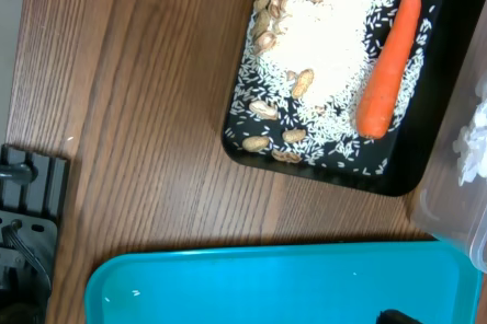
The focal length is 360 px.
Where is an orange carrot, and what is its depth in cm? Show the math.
Position in the image: (388, 70)
Opposite edges: (374, 64), (403, 72)
Span in pixels = sqrt((403 - 374)^2 + (72 - 64)^2) = 30 px
Real span: about 2.6 cm
Distance = focal length * real span / span in pixels = 360 * 2.6 / 30 = 31.2 cm
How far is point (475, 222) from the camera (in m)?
0.281
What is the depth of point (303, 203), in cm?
35.5
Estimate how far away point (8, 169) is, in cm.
29.7
